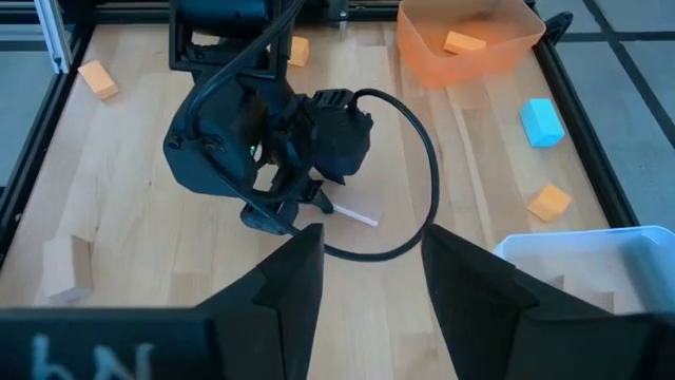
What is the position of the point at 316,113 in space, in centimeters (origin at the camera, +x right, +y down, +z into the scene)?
(-1.5, -7.0, 31.4)

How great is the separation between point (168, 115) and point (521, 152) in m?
0.490

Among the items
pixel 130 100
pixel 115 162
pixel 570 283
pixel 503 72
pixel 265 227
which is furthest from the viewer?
pixel 503 72

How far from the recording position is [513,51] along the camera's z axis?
49.2 centimetres

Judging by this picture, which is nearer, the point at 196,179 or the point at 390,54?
the point at 196,179

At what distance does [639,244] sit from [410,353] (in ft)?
0.925

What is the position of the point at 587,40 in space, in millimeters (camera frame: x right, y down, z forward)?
(1394, -820, 1855)

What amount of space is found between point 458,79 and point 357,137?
28.9 centimetres

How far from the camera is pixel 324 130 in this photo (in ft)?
1.014

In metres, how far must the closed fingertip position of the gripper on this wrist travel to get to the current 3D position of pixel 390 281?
0.290

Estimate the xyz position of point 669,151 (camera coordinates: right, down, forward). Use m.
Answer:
(1.509, -0.175, 1.525)

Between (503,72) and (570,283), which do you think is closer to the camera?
(570,283)

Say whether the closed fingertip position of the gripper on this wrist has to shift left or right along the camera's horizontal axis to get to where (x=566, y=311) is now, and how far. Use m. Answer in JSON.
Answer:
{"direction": "right", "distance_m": 0.030}

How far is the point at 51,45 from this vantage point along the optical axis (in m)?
0.494

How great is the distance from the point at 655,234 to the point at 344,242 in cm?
33.1

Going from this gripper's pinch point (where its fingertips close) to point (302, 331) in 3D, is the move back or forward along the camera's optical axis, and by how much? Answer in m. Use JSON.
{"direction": "back", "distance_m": 0.024}

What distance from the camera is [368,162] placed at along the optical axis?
45.2cm

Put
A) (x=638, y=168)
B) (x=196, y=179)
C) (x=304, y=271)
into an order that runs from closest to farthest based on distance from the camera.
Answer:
1. (x=304, y=271)
2. (x=196, y=179)
3. (x=638, y=168)

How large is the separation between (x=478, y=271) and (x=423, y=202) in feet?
1.186

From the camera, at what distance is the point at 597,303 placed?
0.358m

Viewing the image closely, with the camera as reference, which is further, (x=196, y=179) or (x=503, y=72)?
(x=503, y=72)

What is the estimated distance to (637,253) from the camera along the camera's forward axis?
380 mm

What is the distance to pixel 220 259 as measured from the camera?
0.387 m

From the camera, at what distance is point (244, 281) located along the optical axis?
0.231 feet

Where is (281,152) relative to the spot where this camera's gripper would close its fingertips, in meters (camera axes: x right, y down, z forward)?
(-0.055, -0.050, 0.179)

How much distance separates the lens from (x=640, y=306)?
0.370m

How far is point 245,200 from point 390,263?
0.662 feet
